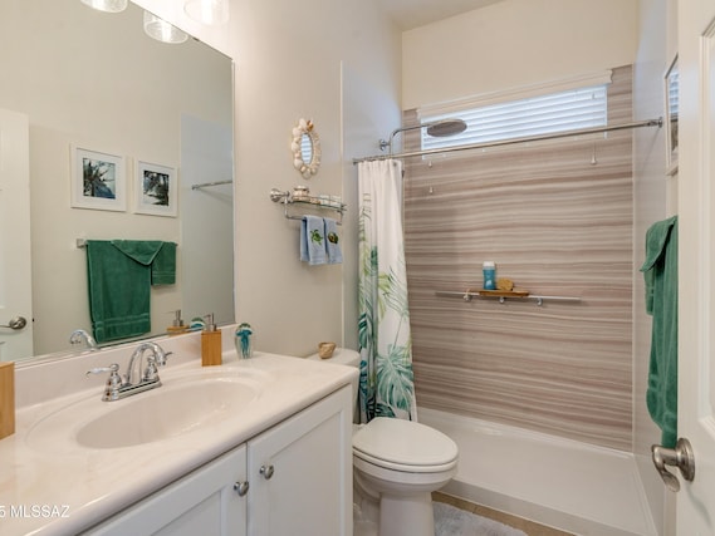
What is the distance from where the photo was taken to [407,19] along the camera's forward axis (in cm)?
269

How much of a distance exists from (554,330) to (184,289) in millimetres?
2223

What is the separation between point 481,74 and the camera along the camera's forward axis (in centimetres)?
258

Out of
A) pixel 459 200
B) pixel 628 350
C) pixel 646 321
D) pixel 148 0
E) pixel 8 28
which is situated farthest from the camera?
pixel 459 200

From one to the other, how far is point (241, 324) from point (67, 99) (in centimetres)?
89

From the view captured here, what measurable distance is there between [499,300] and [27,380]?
8.02ft

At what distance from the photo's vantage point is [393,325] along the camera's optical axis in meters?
2.09

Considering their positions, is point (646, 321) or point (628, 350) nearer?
point (646, 321)

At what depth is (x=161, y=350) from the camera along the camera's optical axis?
114 centimetres

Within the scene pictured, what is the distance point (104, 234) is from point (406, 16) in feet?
8.48

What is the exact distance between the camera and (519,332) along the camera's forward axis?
2.49 metres

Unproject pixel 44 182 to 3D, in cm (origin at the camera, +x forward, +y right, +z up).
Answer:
(97, -82, 22)

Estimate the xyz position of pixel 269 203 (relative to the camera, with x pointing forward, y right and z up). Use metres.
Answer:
(1.64, -0.40, 0.29)

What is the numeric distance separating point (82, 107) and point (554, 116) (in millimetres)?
2569

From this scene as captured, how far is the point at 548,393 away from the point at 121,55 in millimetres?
2815

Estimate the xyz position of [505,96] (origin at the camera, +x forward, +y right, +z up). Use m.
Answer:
(2.51, 1.03, 1.19)

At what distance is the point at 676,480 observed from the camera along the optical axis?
2.09ft

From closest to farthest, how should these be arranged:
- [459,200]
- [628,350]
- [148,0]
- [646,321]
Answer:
[148,0] → [646,321] → [628,350] → [459,200]

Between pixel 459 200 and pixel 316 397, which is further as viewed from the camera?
pixel 459 200

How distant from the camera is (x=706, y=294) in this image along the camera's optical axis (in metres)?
0.56

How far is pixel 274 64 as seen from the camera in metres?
1.68

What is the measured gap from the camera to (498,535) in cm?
167
